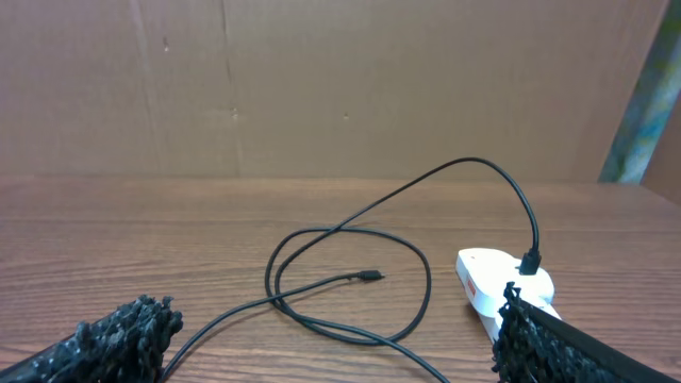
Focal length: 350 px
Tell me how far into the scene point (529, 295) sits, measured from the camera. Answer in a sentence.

The camera sees point (529, 295) at a depth of 289 millimetres.

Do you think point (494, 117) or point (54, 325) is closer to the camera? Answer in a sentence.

For point (494, 117) versus point (54, 325), closer to the camera is point (54, 325).

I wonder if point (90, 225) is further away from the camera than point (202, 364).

yes

